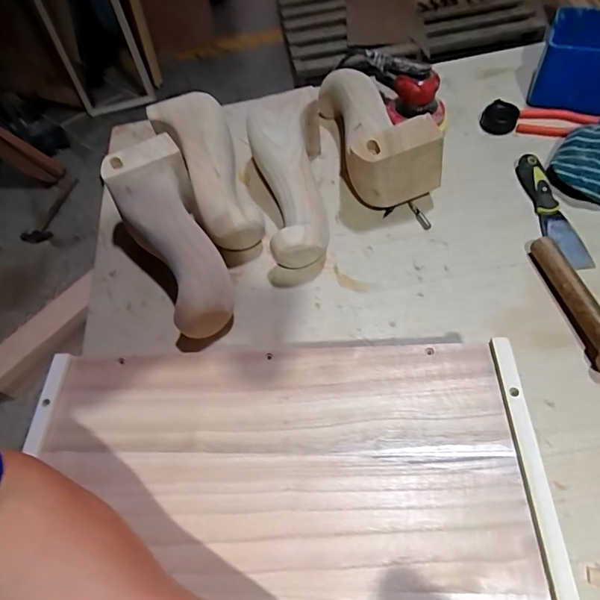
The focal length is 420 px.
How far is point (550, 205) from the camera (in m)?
0.61
